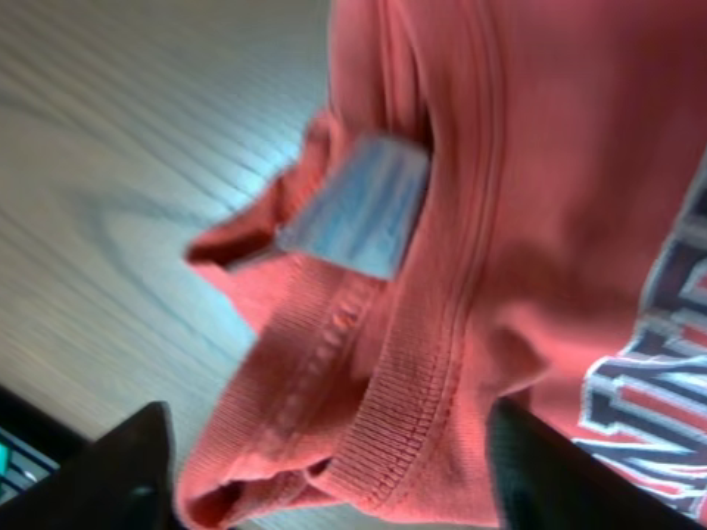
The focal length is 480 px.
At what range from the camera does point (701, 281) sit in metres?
0.110

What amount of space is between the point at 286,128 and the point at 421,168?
102mm

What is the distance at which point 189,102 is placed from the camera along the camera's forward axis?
204 mm

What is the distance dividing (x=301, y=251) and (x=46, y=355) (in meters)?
0.252

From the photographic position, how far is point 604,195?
11.2 cm

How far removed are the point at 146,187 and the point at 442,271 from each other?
0.544ft

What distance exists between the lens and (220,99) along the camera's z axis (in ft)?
0.658

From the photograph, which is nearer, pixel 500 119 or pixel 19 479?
pixel 500 119

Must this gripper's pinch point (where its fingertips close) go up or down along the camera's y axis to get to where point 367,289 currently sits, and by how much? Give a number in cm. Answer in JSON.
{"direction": "up", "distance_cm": 2.8}

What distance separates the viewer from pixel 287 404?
11.5cm

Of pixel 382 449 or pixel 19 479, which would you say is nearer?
pixel 382 449

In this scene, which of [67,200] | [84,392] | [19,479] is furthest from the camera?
[19,479]

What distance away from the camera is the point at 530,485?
3.08 inches

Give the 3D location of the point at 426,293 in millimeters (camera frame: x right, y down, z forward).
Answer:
(18, 7, 118)

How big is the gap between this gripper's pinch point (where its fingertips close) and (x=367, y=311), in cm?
3.4

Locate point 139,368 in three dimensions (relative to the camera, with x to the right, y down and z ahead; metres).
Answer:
(-0.125, 0.060, 0.271)

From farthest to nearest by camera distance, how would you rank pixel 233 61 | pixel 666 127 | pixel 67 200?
1. pixel 67 200
2. pixel 233 61
3. pixel 666 127

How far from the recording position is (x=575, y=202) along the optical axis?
11.3cm

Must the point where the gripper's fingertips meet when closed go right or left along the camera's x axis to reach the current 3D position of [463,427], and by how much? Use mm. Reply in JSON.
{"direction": "right", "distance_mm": 32}

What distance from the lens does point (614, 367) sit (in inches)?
4.70

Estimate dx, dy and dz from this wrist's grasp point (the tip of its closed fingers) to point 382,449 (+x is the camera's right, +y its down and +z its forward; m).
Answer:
(0.012, 0.010, 0.021)

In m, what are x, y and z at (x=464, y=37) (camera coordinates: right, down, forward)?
(0.025, -0.052, 0.110)

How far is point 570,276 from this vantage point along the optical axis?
0.116 meters

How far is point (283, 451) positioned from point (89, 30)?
0.198m

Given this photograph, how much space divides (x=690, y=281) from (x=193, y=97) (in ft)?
0.616

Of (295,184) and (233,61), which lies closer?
(295,184)

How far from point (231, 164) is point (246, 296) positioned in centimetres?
10.0
